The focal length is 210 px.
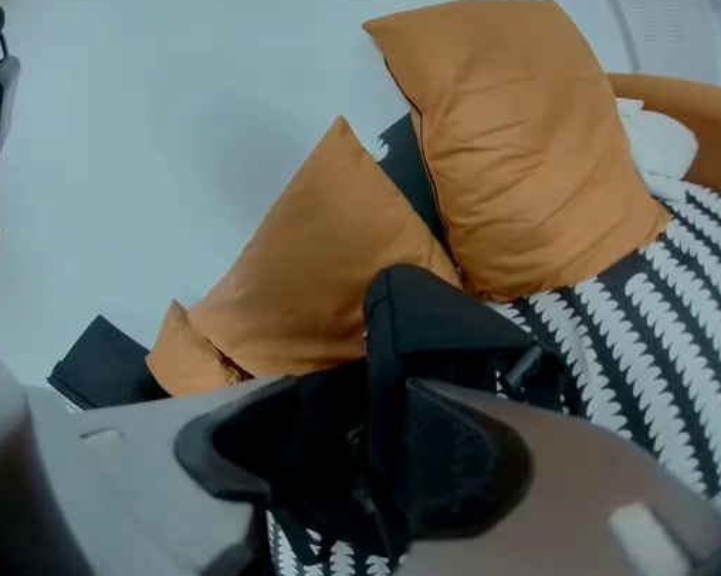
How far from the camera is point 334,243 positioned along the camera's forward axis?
299 millimetres

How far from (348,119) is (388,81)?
11.1 cm

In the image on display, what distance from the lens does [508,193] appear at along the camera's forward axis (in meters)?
0.251

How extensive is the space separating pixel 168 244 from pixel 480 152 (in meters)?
0.757

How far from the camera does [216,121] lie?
317 mm

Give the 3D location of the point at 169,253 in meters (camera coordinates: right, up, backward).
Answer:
(-0.556, 0.094, -0.490)

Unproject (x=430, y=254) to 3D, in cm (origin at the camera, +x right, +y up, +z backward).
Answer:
(11.1, 5.2, -32.6)

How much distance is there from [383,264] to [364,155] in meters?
0.166

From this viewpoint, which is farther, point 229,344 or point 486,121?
point 229,344

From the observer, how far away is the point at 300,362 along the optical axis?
380 mm

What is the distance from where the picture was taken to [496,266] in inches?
11.71

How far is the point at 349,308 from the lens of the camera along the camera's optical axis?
327mm

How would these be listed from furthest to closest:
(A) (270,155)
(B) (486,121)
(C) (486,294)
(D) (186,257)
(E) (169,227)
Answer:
1. (D) (186,257)
2. (E) (169,227)
3. (A) (270,155)
4. (C) (486,294)
5. (B) (486,121)

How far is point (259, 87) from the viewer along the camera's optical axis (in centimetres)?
29.2

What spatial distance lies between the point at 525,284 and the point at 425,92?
330 mm

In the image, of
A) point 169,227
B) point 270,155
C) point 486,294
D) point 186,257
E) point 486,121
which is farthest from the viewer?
point 186,257

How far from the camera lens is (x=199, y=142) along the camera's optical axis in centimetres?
33.6

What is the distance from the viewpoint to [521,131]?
0.696 ft

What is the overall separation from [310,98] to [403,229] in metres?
0.322

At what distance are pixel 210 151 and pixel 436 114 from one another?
0.457 m

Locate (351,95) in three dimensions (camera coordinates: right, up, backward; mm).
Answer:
(-14, 372, -324)
